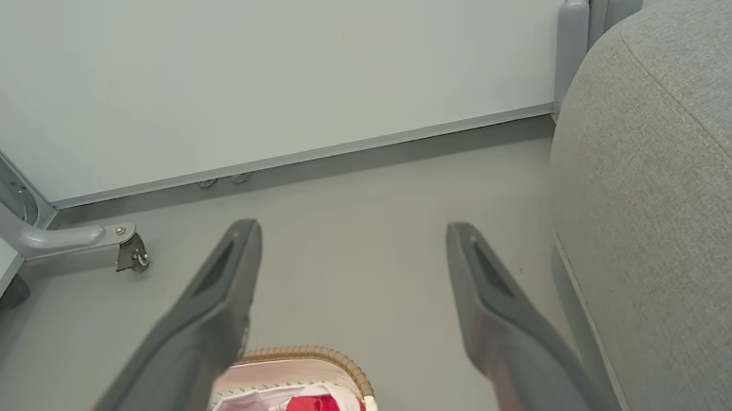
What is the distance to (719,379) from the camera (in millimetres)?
247

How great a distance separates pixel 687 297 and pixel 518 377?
9.84 inches

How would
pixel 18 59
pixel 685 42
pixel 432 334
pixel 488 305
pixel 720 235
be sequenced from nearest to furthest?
1. pixel 488 305
2. pixel 720 235
3. pixel 685 42
4. pixel 432 334
5. pixel 18 59

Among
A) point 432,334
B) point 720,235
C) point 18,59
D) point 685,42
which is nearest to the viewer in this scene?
point 720,235

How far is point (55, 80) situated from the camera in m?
0.681

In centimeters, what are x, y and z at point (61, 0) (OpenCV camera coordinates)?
(-41.5, -28.1, 59.8)

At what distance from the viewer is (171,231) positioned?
839mm

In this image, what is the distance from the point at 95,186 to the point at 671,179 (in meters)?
0.871

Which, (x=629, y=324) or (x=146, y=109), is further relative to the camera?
(x=146, y=109)

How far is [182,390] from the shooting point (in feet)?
0.226

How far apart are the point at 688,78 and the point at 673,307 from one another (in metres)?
0.148

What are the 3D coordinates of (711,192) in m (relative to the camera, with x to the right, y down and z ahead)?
(0.191, -0.007, 0.266)

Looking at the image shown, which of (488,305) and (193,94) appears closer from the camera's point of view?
(488,305)

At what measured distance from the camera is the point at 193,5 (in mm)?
612

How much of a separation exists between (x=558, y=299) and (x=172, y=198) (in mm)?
711

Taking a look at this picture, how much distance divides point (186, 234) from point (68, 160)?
0.245 meters

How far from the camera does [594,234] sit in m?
0.385

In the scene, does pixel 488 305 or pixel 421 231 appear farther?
pixel 421 231

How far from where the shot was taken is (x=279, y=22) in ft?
2.078

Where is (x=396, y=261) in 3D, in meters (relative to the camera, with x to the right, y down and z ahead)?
(0.044, 0.080, 0.675)

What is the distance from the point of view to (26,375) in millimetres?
679

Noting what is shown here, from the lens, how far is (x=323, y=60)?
0.673m

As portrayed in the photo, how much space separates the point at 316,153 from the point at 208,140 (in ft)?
0.599
